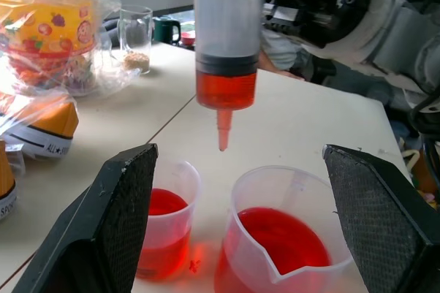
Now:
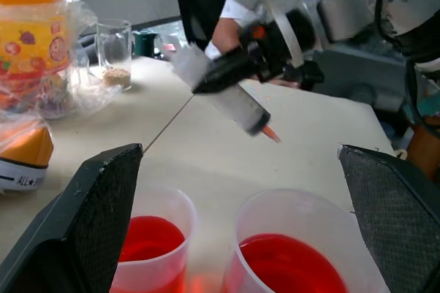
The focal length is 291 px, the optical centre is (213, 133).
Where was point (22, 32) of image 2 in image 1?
[54, 15]
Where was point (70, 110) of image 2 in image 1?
[92, 89]
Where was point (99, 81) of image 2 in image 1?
[119, 64]
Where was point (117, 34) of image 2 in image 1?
[138, 20]
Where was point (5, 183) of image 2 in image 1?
[36, 149]
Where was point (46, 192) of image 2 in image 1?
[69, 161]
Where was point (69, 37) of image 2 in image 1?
[95, 21]
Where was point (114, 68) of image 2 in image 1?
[134, 52]
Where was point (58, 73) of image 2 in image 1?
[83, 54]
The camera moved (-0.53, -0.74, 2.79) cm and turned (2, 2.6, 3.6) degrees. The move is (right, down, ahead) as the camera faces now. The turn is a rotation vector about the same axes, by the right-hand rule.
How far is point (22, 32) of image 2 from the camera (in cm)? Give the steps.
Match in image 1: (54, 15)
Lens distortion: small
With the camera's turn undone = (54, 15) rotated by (-2, -2.6, -3.6) degrees = (32, 34)
Disparity in x = 32 − 22 = 10 px
Pixels from centre = 32 − 213 = -181 px
Depth = (focal length × move right − pixels from centre × move ahead) ÷ disparity = (291 × (-0.53) − (-181) × 2.79) ÷ 10 = (-154.23 − (-504.99)) ÷ 10 = 350.76 ÷ 10 = 35.1 cm
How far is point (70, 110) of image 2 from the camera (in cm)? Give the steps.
Match in image 1: (92, 89)
Lens distortion: small
With the camera's turn undone = (92, 89) rotated by (-2, -2.6, -3.6) degrees = (74, 107)
Disparity in x = 74 − 70 = 4 px, too small to triangulate
Depth by eye ≈ 45.8 cm
